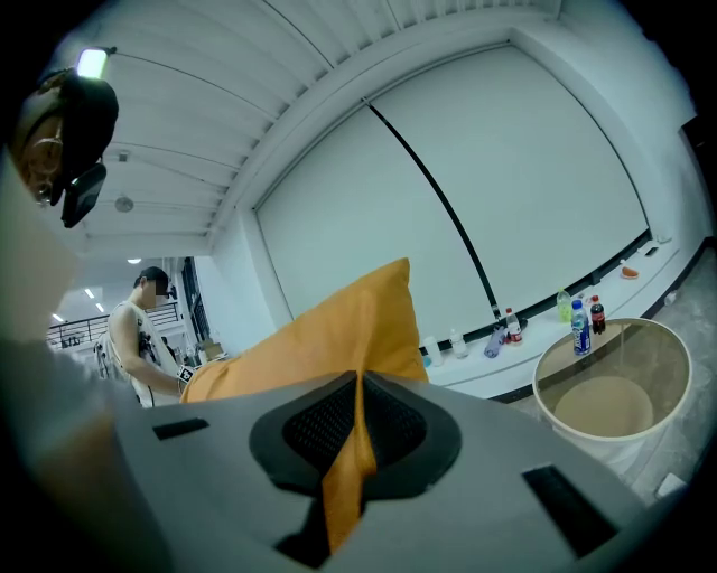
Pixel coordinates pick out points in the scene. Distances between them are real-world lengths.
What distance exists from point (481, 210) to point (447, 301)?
0.628 metres

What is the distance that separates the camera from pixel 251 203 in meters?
1.725

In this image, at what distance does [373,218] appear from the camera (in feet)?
3.940

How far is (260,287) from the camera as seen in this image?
158.6cm

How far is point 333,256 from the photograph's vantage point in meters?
1.399

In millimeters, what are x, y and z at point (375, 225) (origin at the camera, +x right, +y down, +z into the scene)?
(110, -465, 1201)

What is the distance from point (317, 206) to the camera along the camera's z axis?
1.409m

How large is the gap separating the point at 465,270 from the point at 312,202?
1388 mm

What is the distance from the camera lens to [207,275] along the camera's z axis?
2357mm

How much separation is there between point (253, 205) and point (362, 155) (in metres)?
1.476

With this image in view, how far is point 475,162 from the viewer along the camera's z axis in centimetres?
82.9

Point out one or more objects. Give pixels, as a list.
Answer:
- round beige tub (611, 385)
- person (139, 335)
- pillow (326, 335)

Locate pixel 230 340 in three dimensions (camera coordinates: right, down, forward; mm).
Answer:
(-2031, 816, 2180)

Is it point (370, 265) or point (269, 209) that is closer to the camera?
point (370, 265)

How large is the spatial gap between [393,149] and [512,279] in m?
1.229

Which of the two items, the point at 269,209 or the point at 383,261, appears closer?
the point at 383,261

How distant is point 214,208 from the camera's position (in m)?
1.739

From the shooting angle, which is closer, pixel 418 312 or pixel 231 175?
pixel 418 312
